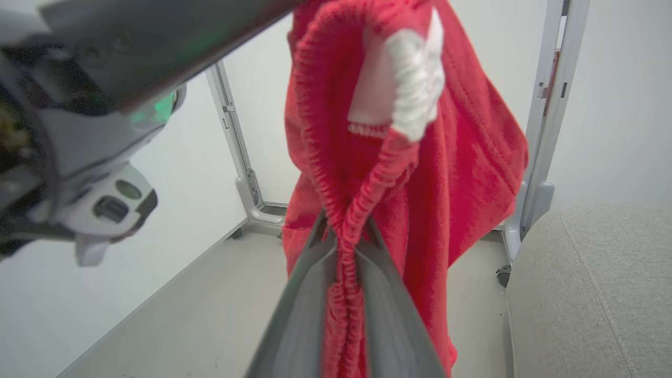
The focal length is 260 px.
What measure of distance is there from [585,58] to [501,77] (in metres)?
0.172

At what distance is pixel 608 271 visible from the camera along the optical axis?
294mm

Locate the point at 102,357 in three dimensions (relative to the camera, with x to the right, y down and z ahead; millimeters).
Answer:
(-619, 448, 650)

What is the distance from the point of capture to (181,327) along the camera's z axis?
706mm

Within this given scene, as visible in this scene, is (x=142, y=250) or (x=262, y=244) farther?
(x=262, y=244)

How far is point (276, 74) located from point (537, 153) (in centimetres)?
81.0

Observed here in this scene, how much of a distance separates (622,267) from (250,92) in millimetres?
1005

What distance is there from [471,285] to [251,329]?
60.6cm

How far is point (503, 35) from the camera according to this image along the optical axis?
1.968ft

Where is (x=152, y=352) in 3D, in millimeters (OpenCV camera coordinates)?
(-476, 425, 650)

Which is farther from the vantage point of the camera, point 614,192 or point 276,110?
point 276,110

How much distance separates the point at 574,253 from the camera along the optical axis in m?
0.346

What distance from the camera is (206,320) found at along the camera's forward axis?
2.361ft

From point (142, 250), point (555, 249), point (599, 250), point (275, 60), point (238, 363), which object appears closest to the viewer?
point (599, 250)

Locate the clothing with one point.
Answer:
(462, 157)

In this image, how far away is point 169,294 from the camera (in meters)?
0.823

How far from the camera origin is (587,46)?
545 mm

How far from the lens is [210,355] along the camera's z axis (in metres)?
0.623
